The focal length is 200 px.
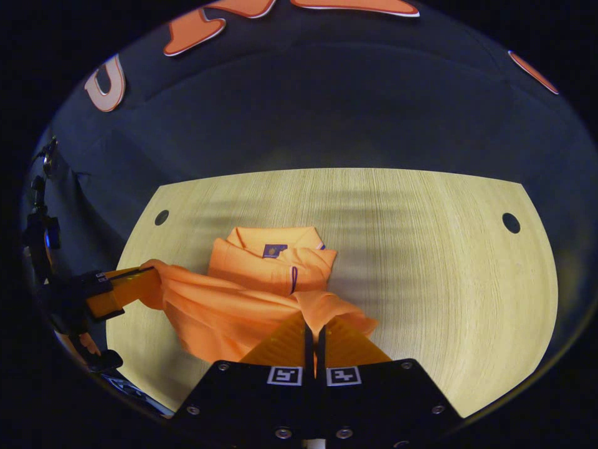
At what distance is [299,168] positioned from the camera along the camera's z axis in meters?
0.43

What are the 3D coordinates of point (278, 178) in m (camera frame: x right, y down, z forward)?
(-0.047, -0.118, 0.441)

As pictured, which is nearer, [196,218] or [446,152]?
[446,152]

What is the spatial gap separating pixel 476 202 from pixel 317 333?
41.2 cm

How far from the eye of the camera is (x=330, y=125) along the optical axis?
30.4cm

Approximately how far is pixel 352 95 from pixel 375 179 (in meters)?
0.20

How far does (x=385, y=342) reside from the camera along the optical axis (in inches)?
7.86

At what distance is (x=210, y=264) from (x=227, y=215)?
13.0cm

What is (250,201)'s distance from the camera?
1.366 ft

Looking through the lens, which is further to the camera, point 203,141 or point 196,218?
point 196,218

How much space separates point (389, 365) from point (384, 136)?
36.3 centimetres

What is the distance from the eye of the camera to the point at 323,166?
41.5cm

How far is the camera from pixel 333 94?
240 mm

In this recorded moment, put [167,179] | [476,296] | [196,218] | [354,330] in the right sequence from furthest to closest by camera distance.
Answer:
[167,179] > [196,218] > [476,296] > [354,330]

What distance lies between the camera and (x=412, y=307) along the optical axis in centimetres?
22.0

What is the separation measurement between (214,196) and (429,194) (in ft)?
1.57

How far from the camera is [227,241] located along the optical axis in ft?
1.13

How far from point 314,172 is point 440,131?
0.28 meters

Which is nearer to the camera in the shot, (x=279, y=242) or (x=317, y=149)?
(x=279, y=242)

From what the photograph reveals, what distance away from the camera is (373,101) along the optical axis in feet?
0.77

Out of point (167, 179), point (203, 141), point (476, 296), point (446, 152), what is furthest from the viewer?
point (167, 179)

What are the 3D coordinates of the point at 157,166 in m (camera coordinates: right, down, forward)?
(-0.435, -0.201, 0.476)

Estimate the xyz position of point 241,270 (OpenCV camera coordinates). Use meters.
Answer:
(-0.093, 0.082, 0.303)
